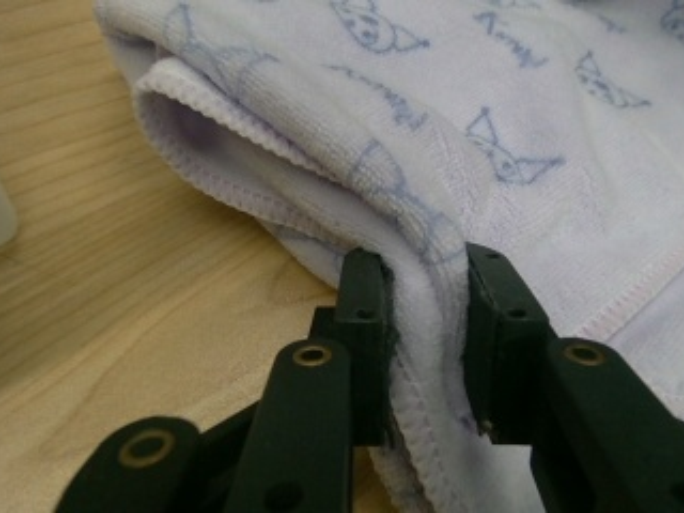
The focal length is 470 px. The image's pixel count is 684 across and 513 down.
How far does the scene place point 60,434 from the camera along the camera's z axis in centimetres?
10.1

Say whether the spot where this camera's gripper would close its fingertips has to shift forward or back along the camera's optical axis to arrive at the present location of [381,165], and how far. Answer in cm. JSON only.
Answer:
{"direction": "back", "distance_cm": 2.7}

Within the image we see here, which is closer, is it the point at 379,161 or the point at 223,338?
the point at 379,161

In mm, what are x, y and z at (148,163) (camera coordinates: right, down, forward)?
(-54, -26, 135)

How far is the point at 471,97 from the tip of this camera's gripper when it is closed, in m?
0.054

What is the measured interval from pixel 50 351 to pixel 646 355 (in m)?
0.133

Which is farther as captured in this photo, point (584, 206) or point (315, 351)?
point (584, 206)

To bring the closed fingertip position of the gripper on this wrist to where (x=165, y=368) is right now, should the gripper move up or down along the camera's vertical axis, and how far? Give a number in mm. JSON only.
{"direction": "down", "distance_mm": 18}

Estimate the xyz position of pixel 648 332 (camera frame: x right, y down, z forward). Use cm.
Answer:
(7.0, 1.7, 10.0)

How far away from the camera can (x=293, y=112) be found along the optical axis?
8.6 cm

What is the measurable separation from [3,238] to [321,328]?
8.4cm

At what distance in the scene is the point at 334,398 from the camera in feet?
0.198

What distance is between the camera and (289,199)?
0.097 metres

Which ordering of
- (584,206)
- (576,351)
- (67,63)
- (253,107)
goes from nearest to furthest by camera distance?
(576,351)
(253,107)
(584,206)
(67,63)

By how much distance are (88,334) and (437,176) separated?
0.285 feet

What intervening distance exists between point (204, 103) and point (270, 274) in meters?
0.047

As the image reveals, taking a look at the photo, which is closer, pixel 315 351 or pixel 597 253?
pixel 315 351

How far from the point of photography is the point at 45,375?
0.348ft

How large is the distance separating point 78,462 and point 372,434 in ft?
0.211

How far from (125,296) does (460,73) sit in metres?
0.105

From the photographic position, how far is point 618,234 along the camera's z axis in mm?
110

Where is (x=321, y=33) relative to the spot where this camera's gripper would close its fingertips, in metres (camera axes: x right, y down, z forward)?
(-0.022, -0.062, 0.002)

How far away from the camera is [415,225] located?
0.281 feet

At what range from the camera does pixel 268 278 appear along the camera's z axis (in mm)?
123

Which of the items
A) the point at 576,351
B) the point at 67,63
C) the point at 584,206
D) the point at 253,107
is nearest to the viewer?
the point at 576,351

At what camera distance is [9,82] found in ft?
0.469

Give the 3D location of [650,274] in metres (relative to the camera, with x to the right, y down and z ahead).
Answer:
(0.072, 0.004, 0.103)
